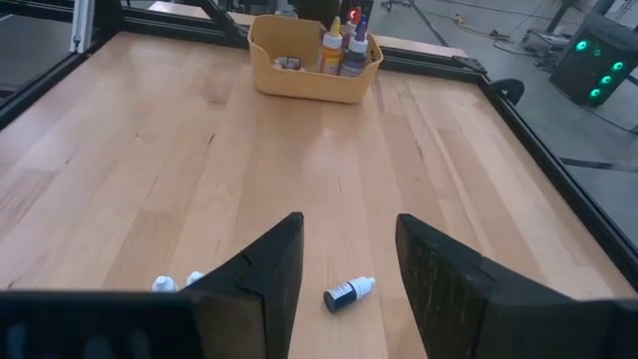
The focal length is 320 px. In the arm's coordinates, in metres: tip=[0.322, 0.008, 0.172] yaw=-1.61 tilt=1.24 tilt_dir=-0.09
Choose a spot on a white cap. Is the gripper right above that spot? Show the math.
White cap: at (162, 280)
Going straight down, the gripper lands: below the picture
Error right in the picture ≈ -0.102 m
Error up in the picture ≈ 0.053 m
Picture right, in the arm's axes = (cos(yaw), sin(yaw)) = (cos(-1.61), sin(-1.61)) = (-0.039, -0.999)
Picture up, in the arm's axes = (-sin(yaw), cos(yaw)) = (0.999, -0.039)
Move = error right * picture right + error up * picture up = -0.102 * (-0.039, -0.999) + 0.053 * (0.999, -0.039) = (0.057, 0.100) m
Goal = tip + move = (0.322, 0.008) + (0.057, 0.100) = (0.379, 0.108) m
Distance to move = sqrt(0.057^2 + 0.100^2) = 0.115 m
Lined up (within 0.02 m)? 0.115 >= 0.02, so no
